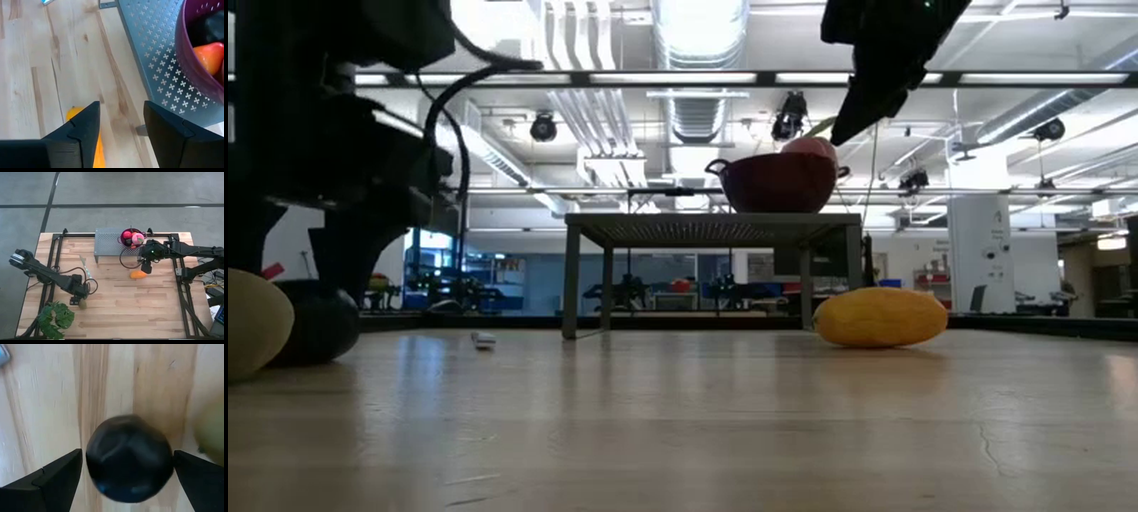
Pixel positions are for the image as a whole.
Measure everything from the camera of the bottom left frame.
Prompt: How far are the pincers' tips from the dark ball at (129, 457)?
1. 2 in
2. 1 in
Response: 2

